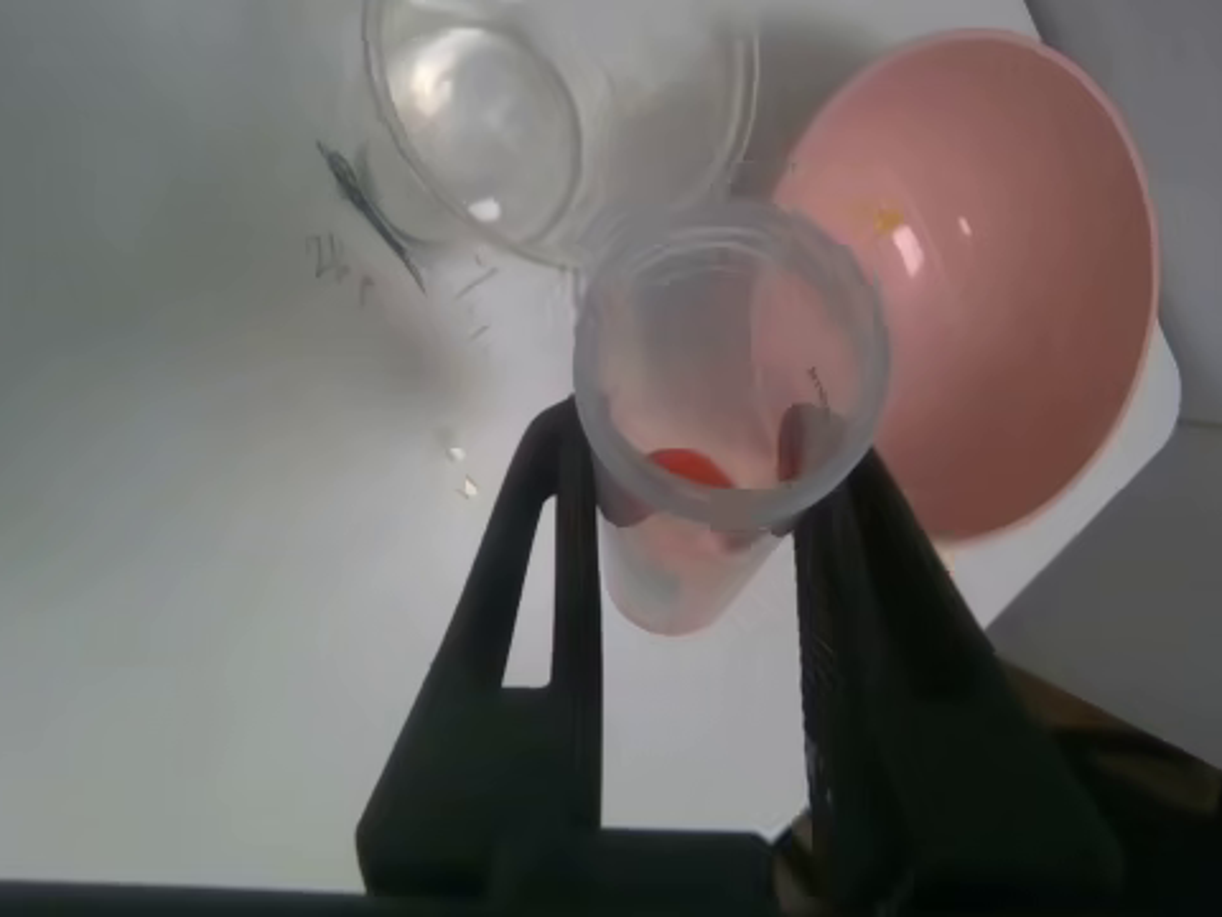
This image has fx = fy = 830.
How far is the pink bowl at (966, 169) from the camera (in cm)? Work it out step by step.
Real size ≈ 14.4 cm
Edges: (905, 49), (1079, 476)
Size in pixels = √((1079 − 905)² + (476 − 49)²) = 461 px
Distance from the camera = focal length × real size ÷ size in pixels = 830 × 14.4 ÷ 461 = 25.9 cm
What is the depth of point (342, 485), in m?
0.259
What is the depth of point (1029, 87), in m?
0.248
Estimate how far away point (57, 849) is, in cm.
24.7
